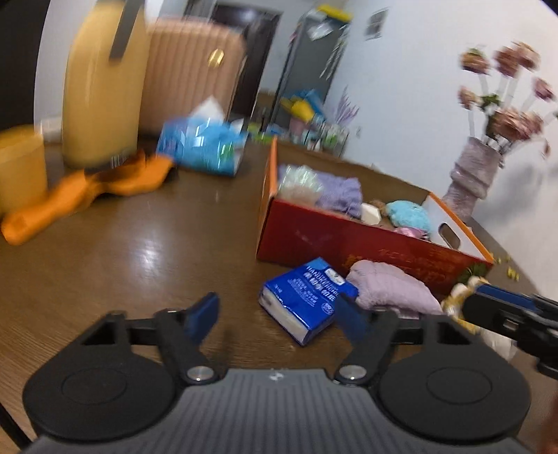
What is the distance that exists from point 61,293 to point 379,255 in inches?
11.31

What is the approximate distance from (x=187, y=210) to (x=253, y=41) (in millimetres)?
4527

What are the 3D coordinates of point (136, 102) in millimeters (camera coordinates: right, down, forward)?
(-221, -203, 323)

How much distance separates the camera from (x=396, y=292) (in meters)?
0.206

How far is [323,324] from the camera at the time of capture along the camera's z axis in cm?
18.4

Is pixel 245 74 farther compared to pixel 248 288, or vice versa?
pixel 245 74

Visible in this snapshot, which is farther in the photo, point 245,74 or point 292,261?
point 245,74

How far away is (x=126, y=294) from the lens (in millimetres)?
171

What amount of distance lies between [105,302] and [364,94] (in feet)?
7.005

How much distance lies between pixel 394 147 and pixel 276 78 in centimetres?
339.7

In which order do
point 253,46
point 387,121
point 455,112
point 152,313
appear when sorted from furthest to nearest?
1. point 253,46
2. point 387,121
3. point 455,112
4. point 152,313

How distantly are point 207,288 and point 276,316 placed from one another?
0.061 meters

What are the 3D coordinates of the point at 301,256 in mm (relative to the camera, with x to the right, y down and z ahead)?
(22, 22, 245)

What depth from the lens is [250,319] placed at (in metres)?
0.192

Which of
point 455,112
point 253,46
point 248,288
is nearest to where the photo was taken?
point 248,288

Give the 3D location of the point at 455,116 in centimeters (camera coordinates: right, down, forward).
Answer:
(78.5, -51.8, 87.5)

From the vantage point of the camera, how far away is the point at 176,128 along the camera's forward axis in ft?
1.135

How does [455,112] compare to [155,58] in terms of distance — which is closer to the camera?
[155,58]

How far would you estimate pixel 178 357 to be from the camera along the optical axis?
0.065 meters

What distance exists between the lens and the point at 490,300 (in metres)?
0.110

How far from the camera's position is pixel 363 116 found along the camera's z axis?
5.757 ft

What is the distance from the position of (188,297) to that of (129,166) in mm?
233

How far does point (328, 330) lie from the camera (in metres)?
0.203
